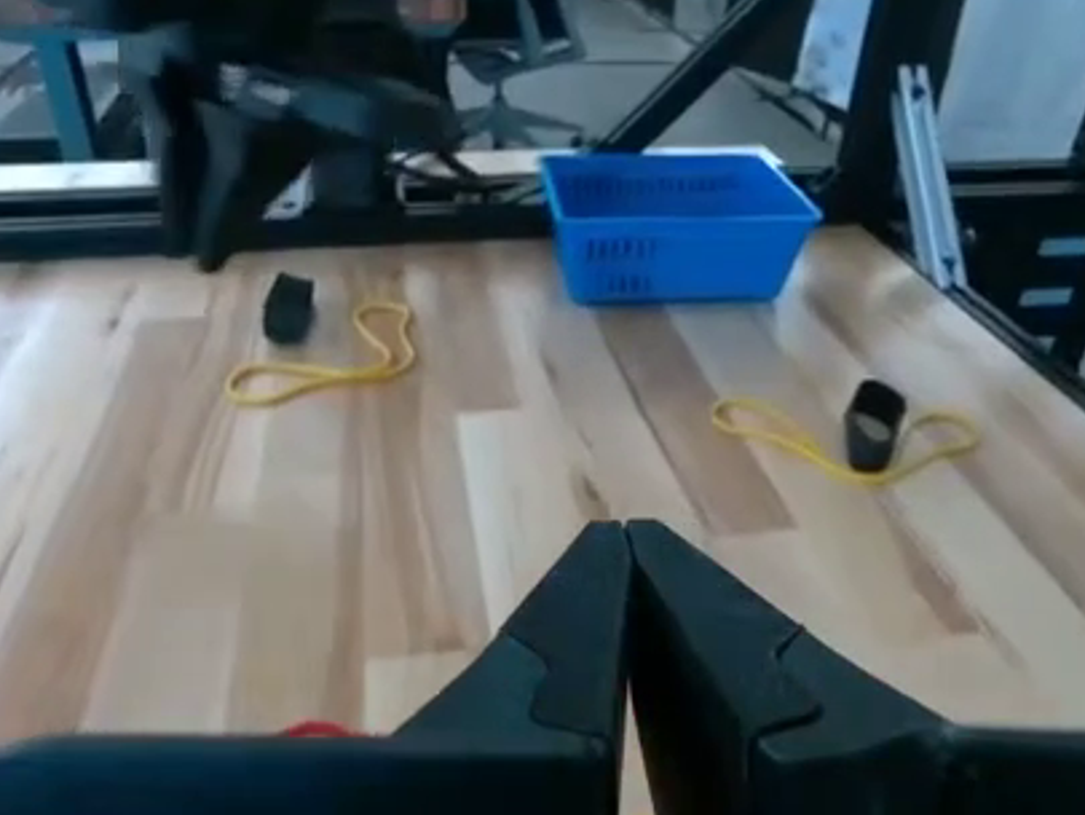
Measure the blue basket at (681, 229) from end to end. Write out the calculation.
Actual size ≈ 14.7 cm
Endpoints: (556, 229), (816, 226)
Size in the image = √((816 - 556)² + (229 - 226)²) = 260 px
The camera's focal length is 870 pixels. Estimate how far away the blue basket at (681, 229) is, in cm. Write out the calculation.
Depth = focal length · actual size / size in the image = 870 · 14.7 / 260 = 49.2 cm
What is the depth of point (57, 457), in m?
0.38
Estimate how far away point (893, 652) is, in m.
0.30
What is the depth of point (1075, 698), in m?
0.29
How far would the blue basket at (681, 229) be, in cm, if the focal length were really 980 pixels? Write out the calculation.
Depth = focal length · actual size / size in the image = 980 · 14.7 / 260 = 55.4 cm
